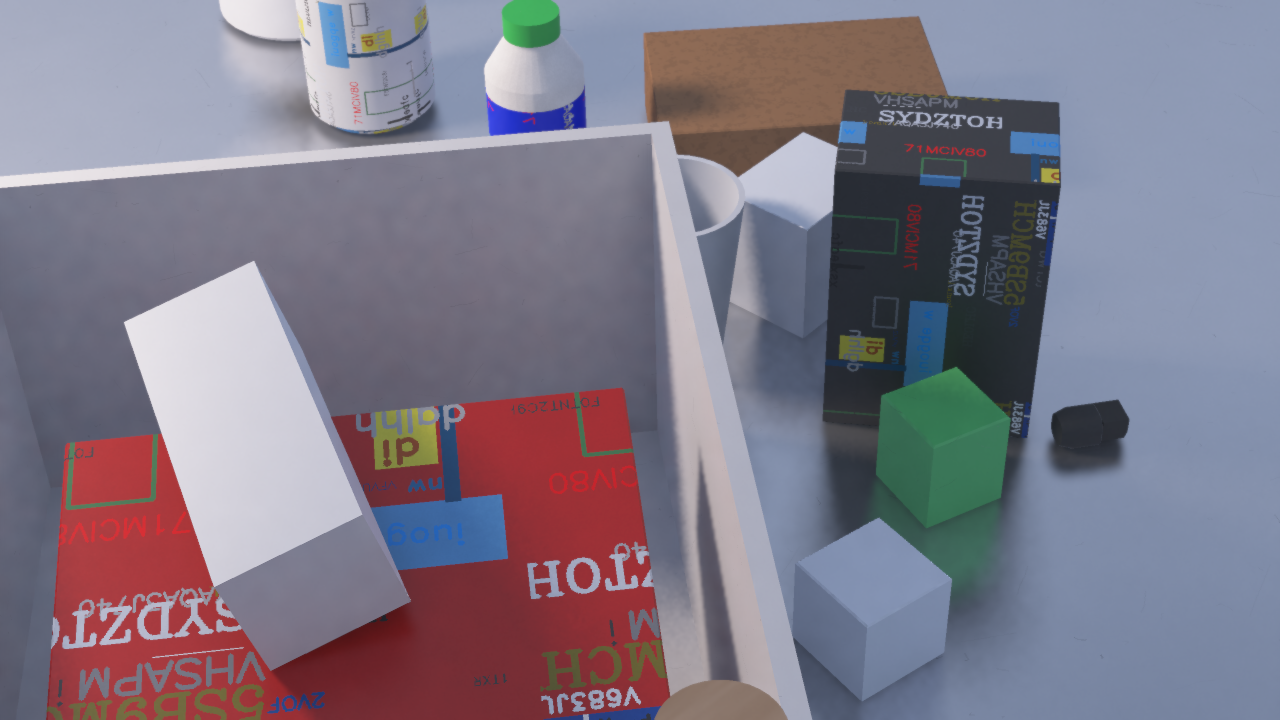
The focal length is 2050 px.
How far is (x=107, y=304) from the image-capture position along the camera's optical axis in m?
0.886

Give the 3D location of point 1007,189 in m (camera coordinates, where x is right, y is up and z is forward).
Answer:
(0.157, 0.073, 0.878)

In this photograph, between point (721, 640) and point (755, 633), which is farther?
point (721, 640)

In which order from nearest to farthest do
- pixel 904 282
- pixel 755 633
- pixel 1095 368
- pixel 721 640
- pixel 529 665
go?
1. pixel 755 633
2. pixel 529 665
3. pixel 721 640
4. pixel 904 282
5. pixel 1095 368

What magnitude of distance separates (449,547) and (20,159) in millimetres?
543

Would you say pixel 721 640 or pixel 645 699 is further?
pixel 721 640

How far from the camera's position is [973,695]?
84.4cm

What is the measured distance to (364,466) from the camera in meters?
0.764

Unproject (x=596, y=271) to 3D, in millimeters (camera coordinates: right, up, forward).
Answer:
(-19, 39, 907)

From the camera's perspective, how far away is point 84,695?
702 mm

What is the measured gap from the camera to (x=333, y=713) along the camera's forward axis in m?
0.697

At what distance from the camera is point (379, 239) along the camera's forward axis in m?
0.882

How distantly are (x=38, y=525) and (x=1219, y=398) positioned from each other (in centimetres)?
55.4

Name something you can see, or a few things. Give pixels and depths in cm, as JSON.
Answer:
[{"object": "block", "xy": [263, 468], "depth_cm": 70.2}]

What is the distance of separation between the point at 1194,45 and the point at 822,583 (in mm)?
556

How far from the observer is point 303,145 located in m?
1.171

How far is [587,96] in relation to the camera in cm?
120.5

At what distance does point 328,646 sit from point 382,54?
0.507 m
